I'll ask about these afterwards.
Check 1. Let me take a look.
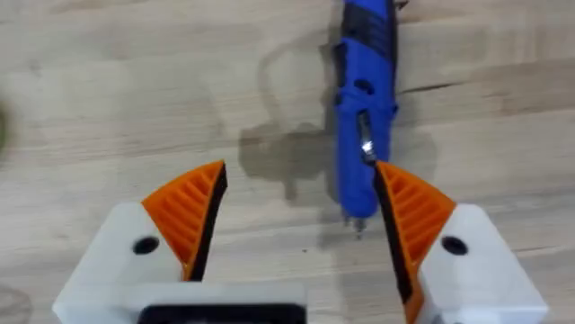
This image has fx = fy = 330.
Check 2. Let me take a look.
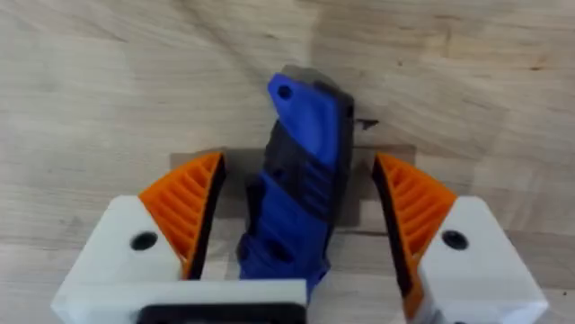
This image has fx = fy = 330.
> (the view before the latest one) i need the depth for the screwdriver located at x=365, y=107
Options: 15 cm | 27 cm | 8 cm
27 cm
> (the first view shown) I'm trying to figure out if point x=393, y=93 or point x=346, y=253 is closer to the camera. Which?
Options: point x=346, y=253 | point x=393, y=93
point x=393, y=93
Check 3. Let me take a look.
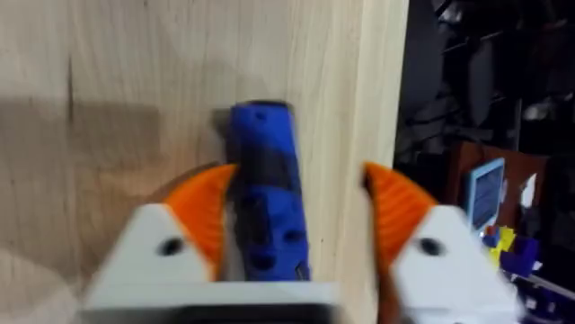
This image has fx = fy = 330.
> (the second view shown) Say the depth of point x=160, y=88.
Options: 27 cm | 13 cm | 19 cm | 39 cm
19 cm
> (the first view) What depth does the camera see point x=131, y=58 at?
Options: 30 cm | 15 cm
30 cm
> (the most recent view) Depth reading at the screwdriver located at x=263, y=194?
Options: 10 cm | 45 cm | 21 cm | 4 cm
21 cm
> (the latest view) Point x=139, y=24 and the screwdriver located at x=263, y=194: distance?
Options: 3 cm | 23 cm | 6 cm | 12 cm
12 cm
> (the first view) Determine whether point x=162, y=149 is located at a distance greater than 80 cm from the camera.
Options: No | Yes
No
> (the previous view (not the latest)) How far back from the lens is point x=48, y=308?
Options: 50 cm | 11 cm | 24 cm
24 cm
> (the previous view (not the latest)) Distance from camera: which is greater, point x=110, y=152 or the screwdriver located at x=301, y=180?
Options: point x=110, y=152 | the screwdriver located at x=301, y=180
point x=110, y=152
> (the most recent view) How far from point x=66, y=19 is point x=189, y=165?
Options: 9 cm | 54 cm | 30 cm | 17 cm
9 cm
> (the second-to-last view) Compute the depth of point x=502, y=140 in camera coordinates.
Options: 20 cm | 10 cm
20 cm
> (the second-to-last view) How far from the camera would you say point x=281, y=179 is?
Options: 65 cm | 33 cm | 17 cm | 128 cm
17 cm
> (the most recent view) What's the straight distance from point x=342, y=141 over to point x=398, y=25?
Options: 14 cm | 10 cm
14 cm
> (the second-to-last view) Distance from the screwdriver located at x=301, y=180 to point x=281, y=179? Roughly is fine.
1 cm.
